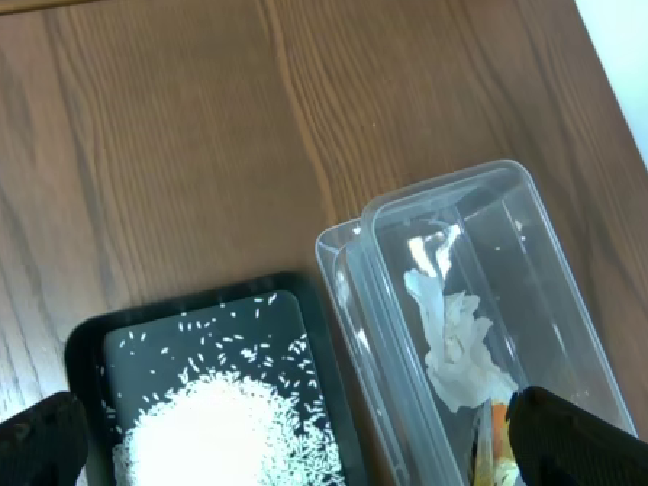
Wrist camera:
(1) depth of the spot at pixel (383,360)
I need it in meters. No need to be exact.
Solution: 0.40 m
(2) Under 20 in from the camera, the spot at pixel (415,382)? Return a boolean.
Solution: true
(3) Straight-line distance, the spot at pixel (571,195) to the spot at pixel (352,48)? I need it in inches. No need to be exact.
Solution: 10 in
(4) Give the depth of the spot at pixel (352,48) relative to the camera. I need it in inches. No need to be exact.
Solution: 18 in
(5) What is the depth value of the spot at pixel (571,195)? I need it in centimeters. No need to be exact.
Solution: 49 cm
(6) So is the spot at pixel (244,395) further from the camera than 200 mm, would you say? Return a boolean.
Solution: true
